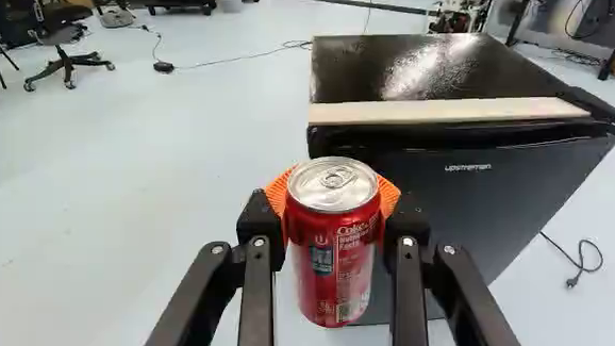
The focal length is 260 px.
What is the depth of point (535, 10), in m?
2.904
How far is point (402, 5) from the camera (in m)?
4.370
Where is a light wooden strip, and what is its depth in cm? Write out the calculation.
Position in the image: (532, 108)
Opposite edges: (308, 115), (579, 107)
Size in the image = sqrt((579 - 308)^2 + (115 - 107)^2) = 271 px
True size ≈ 42.2 cm
Depth = focal length * true size / size in the image = 260 * 42.2 / 271 = 40.5 cm
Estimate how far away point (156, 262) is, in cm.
95.4
